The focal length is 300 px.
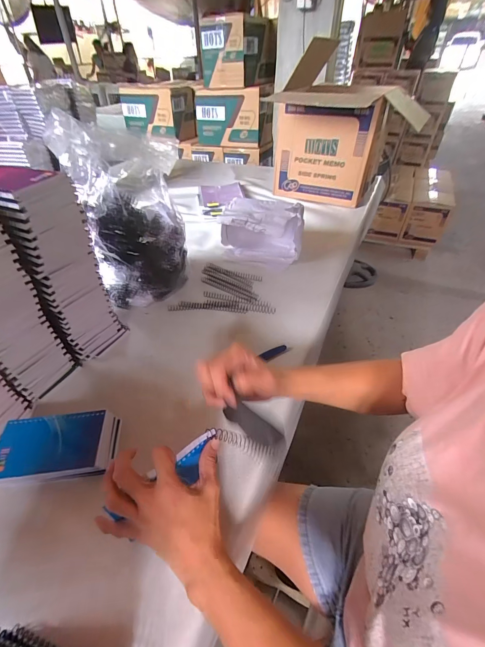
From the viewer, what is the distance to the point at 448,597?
170 millimetres

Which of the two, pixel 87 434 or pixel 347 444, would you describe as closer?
pixel 87 434

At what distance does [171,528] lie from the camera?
261 mm

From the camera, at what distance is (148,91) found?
181.4cm

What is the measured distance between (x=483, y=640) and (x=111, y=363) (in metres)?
0.522

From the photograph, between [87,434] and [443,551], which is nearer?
[443,551]

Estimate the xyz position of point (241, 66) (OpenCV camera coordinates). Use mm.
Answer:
(-8, -1298, 1620)

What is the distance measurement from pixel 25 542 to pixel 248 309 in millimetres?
486

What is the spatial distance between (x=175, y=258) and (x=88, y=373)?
10.56 inches

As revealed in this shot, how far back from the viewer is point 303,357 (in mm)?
550

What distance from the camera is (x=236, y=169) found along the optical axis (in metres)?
1.351

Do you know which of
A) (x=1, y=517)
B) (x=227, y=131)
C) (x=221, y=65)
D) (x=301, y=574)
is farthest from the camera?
(x=227, y=131)

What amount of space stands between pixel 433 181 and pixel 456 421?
104.13 inches

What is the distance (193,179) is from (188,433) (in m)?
1.124

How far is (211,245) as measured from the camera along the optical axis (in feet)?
2.760

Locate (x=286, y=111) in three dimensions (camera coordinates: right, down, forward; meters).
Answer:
(0.127, -0.614, 0.925)

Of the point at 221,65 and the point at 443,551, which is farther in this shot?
the point at 221,65

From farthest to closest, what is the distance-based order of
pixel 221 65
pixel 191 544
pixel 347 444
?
pixel 221 65 → pixel 347 444 → pixel 191 544

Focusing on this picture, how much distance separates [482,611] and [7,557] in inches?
16.71

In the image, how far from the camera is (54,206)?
383mm

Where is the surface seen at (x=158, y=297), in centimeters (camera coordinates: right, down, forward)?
(-17.9, -5.3, 63.0)

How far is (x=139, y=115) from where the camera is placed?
6.353ft

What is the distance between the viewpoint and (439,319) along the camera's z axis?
5.626ft
